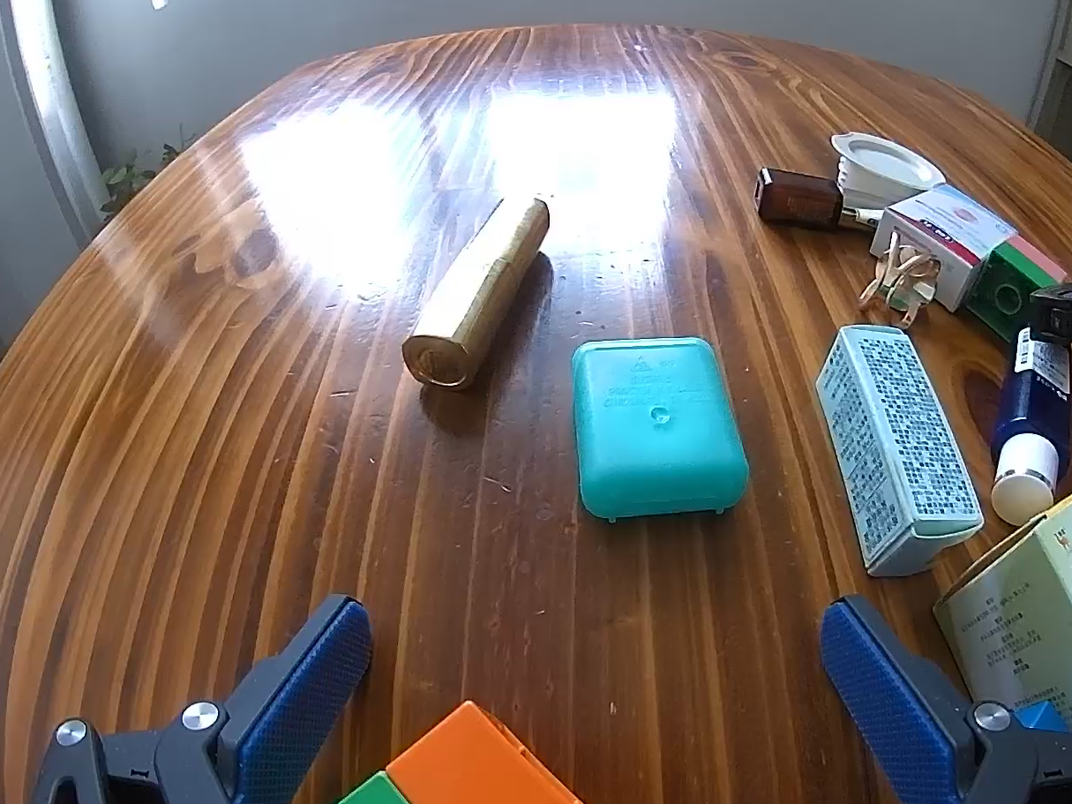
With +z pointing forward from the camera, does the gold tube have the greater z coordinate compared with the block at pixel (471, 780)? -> yes
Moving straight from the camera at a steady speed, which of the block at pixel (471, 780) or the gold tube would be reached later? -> the gold tube
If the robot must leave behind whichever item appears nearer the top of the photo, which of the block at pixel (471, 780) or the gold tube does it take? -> the block
